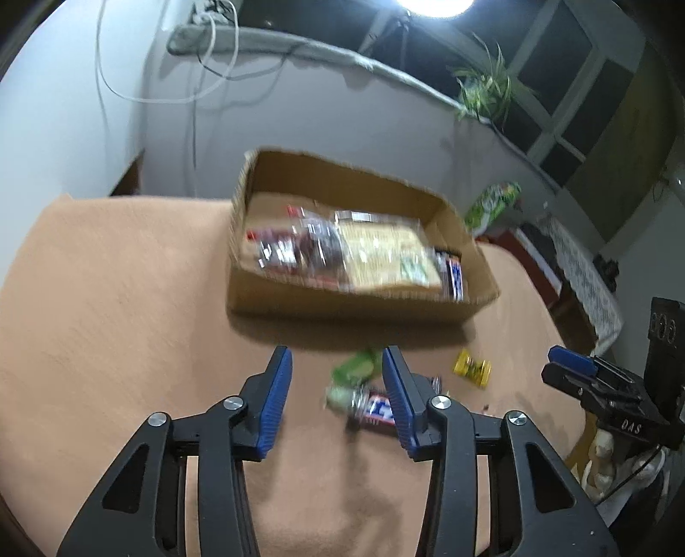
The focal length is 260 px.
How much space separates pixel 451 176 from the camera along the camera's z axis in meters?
0.76

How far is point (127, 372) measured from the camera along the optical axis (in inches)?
5.17

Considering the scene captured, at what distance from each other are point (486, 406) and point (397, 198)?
269mm

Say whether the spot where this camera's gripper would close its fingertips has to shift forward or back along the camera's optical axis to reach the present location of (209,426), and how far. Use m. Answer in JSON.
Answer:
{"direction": "back", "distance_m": 0.068}

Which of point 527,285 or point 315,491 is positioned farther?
point 527,285

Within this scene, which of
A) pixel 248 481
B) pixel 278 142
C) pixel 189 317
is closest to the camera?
pixel 248 481

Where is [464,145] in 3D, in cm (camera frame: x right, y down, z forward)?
(39.5, -43.2, 66.7)

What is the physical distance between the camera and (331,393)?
0.18m

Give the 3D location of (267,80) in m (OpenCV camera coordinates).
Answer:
(-0.157, -0.459, 0.447)

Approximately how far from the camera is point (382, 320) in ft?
0.74

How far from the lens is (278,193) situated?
0.29 m

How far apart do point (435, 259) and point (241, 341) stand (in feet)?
0.69

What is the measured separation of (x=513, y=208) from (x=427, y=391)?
3.278ft

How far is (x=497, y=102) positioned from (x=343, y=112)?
0.45 meters

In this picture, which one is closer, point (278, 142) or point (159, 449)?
point (159, 449)

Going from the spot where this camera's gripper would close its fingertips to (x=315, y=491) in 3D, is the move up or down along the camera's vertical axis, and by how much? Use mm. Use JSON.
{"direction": "down", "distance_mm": 101}

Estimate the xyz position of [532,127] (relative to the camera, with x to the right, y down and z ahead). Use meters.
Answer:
(1.484, -1.187, 1.316)

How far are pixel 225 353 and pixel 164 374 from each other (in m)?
0.05

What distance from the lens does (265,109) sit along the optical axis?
506 mm

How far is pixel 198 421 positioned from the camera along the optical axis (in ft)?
0.23

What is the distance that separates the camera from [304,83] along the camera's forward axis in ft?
1.55

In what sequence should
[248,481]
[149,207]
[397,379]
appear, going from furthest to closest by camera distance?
[149,207] → [248,481] → [397,379]

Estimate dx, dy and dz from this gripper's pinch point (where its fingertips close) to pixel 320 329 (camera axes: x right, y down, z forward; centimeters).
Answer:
(-1.3, 0.3, 8.5)

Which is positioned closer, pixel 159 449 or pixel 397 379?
pixel 159 449

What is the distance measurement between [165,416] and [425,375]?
21.5 cm

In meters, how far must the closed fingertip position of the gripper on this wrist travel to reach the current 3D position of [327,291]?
0.05

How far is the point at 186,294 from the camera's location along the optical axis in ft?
0.61
